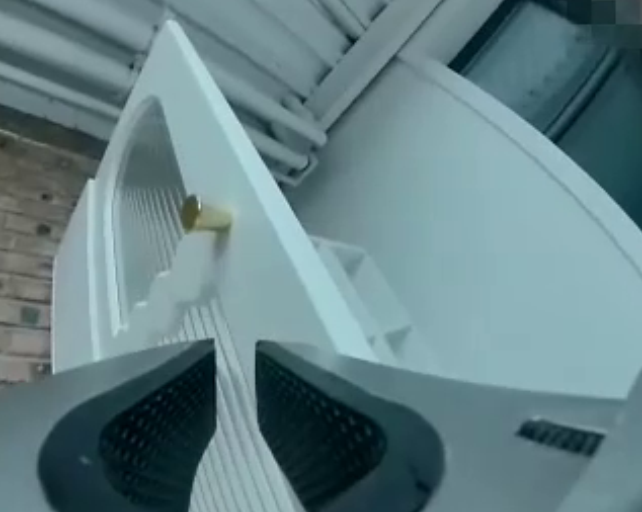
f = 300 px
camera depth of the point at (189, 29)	102.3 centimetres.
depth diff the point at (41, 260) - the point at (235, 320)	37.8 centimetres.
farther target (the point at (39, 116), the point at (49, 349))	The point at (39, 116).
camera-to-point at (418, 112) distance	145.0 centimetres.
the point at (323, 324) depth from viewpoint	12.9 centimetres.
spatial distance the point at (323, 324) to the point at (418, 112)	159.4 centimetres.
